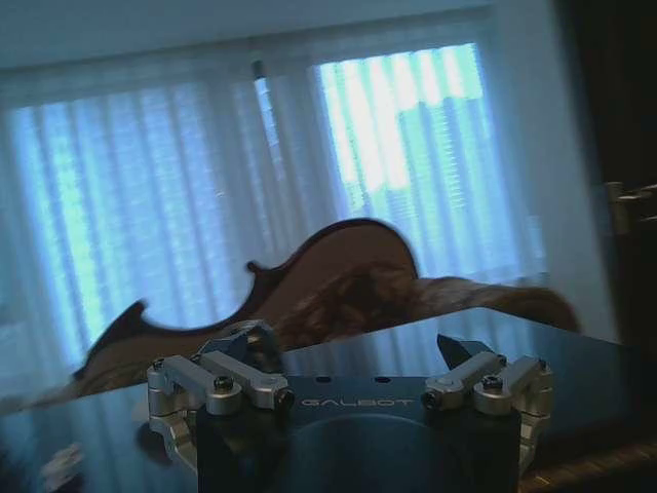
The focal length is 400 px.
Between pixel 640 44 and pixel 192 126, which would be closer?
pixel 640 44

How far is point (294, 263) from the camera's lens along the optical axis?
1.977 meters

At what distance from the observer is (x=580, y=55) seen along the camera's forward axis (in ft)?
5.748

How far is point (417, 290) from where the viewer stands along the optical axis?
68.81 inches

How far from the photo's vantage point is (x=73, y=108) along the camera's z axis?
2.425m

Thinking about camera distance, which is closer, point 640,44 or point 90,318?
point 640,44

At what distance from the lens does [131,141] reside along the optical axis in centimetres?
246.7

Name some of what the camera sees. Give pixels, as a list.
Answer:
- tabletop (431, 344)

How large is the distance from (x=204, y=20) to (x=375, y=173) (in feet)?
4.367

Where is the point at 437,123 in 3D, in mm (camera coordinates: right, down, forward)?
(773, -855, 2748)

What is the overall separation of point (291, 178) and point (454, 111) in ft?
4.017

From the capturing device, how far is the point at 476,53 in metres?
2.800

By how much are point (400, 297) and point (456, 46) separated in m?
2.024

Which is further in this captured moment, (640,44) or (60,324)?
(60,324)

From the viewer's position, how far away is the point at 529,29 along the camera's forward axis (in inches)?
78.89

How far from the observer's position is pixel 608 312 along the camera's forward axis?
188.7cm

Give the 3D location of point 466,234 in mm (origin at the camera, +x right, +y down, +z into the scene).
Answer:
(968, -95, 2744)

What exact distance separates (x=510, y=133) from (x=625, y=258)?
4.271ft
